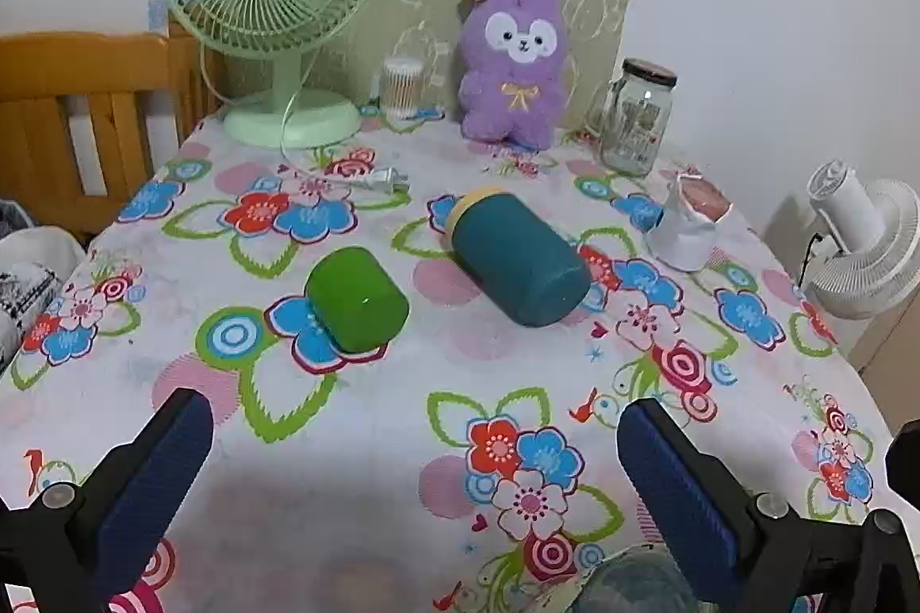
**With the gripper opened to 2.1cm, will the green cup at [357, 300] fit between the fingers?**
No

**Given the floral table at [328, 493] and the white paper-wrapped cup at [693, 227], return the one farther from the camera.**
white paper-wrapped cup

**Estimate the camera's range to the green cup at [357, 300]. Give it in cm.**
28.0

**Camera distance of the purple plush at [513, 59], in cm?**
54.8

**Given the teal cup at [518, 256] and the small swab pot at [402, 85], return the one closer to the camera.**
teal cup

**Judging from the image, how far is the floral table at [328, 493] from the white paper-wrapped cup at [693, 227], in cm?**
36.8

